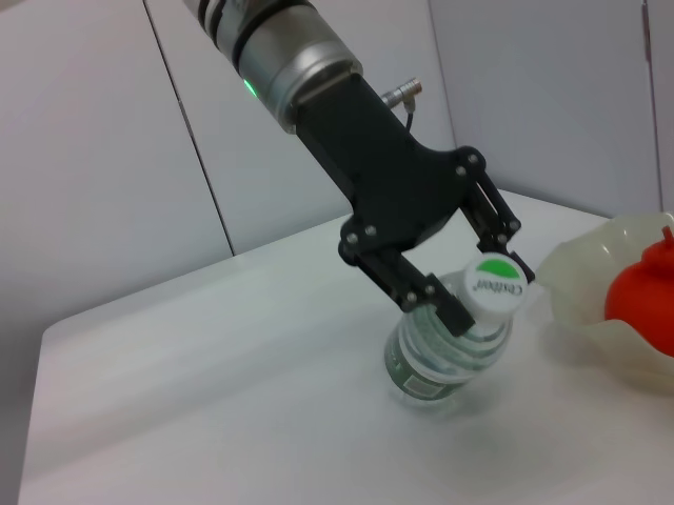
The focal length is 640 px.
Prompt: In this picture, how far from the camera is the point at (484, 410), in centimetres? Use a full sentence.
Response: The distance between the lens and the point at (484, 410) is 43.7 cm.

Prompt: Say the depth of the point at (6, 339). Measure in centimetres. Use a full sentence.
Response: The point at (6, 339) appears at a camera distance of 81.8 cm.

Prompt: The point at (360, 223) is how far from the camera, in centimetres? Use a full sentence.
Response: The point at (360, 223) is at a depth of 32.3 cm.

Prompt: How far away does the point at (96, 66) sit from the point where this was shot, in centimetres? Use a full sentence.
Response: The depth of the point at (96, 66) is 76.8 cm.

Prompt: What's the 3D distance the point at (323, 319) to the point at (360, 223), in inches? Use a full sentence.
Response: As the crow flies, the point at (323, 319) to the point at (360, 223) is 12.5 in.

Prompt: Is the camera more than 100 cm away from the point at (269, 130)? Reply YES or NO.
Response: NO

